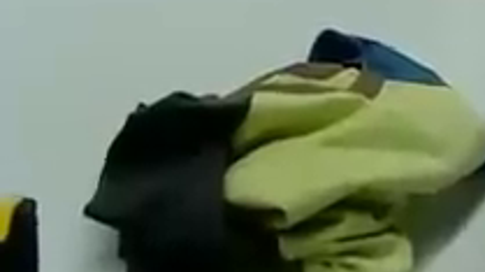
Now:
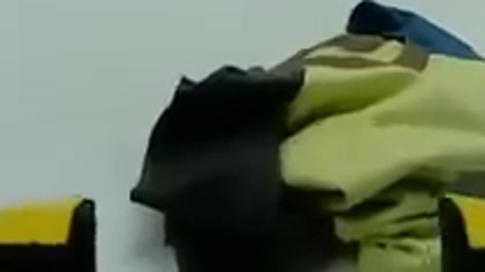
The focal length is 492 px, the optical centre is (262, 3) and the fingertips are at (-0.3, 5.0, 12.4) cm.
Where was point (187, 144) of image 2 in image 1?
[139, 164]
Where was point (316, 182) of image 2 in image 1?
[256, 201]
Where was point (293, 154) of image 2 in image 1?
[238, 175]
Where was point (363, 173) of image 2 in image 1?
[304, 193]
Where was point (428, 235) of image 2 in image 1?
[373, 254]
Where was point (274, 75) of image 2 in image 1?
[227, 101]
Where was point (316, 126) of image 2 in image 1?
[264, 149]
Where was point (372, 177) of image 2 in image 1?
[313, 197]
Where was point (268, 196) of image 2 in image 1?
[214, 214]
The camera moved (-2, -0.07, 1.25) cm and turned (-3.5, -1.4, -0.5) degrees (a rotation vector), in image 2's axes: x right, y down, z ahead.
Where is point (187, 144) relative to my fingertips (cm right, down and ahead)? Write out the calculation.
Same point in image 1: (139, 164)
Lens distortion: too large to triangulate
Depth by eye ≈ 22.0 cm
Right of the camera ≈ -3.5 cm
Down from the camera ≈ 6.5 cm
From the fingertips = (right, down, depth) − fingertips = (-3.5, 6.5, 22.0) − (-0.3, 5.0, 12.4) = (-3.2, 1.5, 9.6) cm
Between the fingers? no
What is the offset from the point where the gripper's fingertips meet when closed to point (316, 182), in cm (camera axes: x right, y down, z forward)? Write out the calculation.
Same point in image 1: (256, 201)
Lens distortion: noticeable, but triangulation still works here
Corrected for the turn = (256, 201) rotated by (3.5, 1.4, 0.5) degrees = (266, 167)
Shift in x = 266 − 316 = -50 px
Pixels from centre = 266 − 262 = 4 px
Depth = (focal length × move right − pixels from centre × move ahead) ÷ shift = (492 × (-2) − 4 × 1.25) ÷ (-50) = (-984 − 5) ÷ (-50) = -989 ÷ (-50) = 19.8 cm
Right of the camera ≈ 2.3 cm
Down from the camera ≈ 7.6 cm
From the fingertips = (right, down, depth) − fingertips = (2.3, 7.6, 19.8) − (-0.3, 5.0, 12.4) = (2.6, 2.6, 7.4) cm
Between the fingers? no
